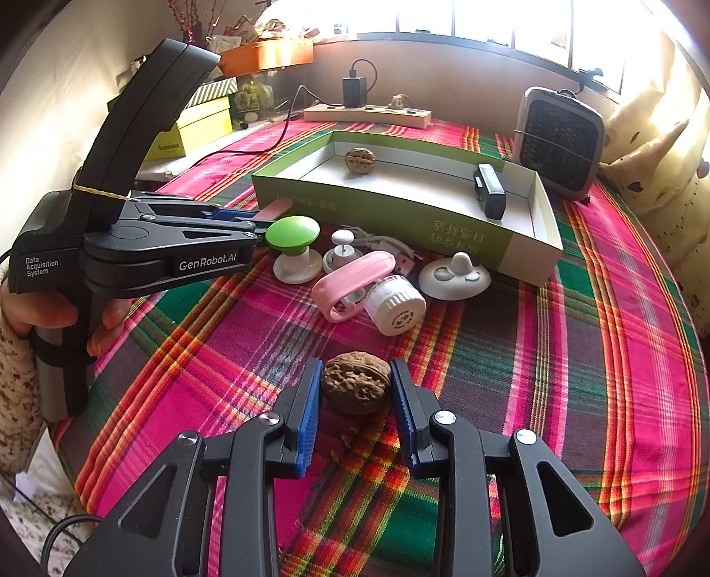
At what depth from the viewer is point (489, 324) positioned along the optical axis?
144 millimetres

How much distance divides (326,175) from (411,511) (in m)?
0.289

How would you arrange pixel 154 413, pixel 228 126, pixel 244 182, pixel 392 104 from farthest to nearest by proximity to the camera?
pixel 228 126, pixel 392 104, pixel 244 182, pixel 154 413

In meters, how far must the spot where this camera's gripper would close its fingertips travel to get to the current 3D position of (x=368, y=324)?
0.029

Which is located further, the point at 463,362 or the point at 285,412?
the point at 463,362

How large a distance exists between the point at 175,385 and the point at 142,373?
32 millimetres

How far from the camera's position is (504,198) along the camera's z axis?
0.194 meters

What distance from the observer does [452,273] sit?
0.142 m

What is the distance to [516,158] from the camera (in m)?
0.270

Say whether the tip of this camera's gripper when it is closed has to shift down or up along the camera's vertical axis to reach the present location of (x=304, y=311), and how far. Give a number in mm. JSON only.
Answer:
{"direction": "up", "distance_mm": 29}

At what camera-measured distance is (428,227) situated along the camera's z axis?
170mm

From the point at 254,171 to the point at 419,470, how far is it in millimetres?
347

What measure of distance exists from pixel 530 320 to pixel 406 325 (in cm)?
8.3

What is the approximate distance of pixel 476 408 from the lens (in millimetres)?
113

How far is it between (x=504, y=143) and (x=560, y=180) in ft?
0.710

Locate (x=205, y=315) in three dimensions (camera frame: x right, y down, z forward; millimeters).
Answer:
(-93, 11, 155)

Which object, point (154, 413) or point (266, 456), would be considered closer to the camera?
point (266, 456)

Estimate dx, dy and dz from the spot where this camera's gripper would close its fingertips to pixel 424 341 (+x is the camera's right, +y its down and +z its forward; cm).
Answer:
(3.6, -1.4, 1.0)

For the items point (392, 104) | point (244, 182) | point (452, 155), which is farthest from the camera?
point (392, 104)

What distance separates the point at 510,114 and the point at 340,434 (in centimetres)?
67.5

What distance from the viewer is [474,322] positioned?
14.6cm

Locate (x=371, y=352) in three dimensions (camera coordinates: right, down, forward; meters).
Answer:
(0.009, 0.028, 0.136)

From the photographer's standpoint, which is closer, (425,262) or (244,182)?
(425,262)

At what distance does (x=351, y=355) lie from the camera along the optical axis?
4.50 inches

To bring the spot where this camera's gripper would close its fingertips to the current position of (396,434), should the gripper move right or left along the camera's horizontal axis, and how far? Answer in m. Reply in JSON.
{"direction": "right", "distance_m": 0.018}

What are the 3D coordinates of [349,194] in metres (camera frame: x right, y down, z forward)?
(-0.002, -0.070, 0.177)

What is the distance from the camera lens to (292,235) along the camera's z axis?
0.153 m
